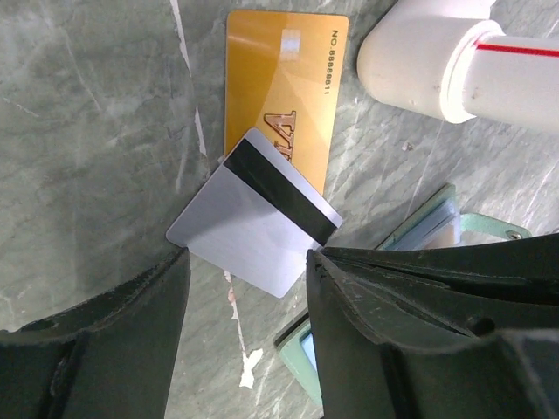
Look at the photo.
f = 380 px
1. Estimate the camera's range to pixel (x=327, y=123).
Approximately 166 mm
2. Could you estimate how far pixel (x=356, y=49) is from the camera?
Approximately 158 mm
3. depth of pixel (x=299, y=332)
Approximately 217 mm
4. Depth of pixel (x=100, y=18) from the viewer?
Approximately 98 mm
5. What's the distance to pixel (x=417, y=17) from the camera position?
Approximately 141 mm
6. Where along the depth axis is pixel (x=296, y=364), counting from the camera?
Approximately 231 mm
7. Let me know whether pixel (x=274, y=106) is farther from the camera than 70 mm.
Yes
